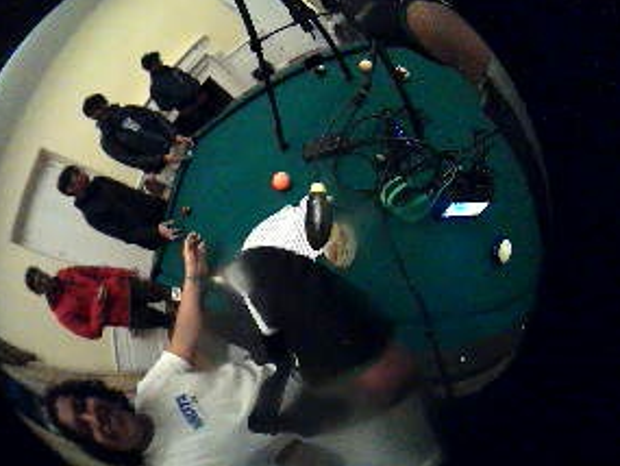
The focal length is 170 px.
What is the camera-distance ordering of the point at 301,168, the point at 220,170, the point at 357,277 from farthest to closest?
the point at 220,170 → the point at 301,168 → the point at 357,277

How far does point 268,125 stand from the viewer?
676 mm

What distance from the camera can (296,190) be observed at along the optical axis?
525 mm

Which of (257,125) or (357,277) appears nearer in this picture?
(357,277)

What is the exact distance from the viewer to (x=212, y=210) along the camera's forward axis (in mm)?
697

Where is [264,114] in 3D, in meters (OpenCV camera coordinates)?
(-0.198, -0.606, 0.720)

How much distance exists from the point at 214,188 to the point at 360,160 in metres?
0.678

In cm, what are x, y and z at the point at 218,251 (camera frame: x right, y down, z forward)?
(-35.9, 7.7, 60.4)

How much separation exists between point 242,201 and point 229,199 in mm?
89

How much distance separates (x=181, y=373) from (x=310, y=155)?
882 millimetres

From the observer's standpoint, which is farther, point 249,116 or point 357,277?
point 249,116

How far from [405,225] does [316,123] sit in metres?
0.461

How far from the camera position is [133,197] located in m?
0.732

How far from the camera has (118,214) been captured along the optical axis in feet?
1.999

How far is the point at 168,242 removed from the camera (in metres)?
0.846

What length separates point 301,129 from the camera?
58.2 centimetres

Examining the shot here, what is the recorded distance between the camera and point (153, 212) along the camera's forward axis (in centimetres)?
87.3

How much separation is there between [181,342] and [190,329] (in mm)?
66

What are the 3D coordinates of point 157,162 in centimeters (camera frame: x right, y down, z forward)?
(-105.4, -52.9, 82.0)

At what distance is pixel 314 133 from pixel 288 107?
262 mm

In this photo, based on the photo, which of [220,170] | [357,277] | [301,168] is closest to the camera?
[357,277]

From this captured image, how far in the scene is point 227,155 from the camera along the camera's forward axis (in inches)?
30.14
